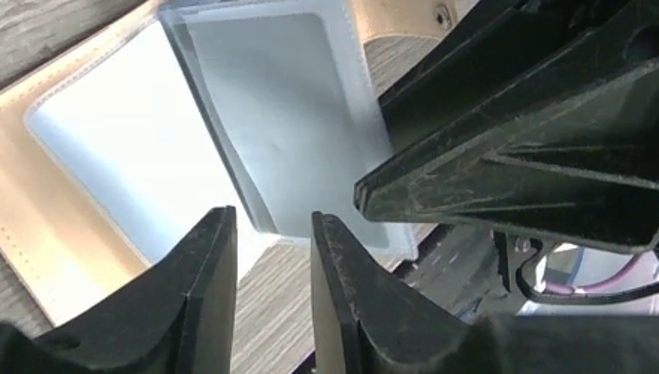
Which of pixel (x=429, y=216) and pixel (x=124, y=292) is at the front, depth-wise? Pixel (x=124, y=292)
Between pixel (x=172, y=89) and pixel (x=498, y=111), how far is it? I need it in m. Approx. 0.099 m
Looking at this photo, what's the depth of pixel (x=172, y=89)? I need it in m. Approx. 0.198 m
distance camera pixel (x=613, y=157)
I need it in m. Approx. 0.172 m
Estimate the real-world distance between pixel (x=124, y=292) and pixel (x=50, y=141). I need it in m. Approx. 0.094 m
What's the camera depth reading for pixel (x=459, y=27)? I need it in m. Approx. 0.184 m
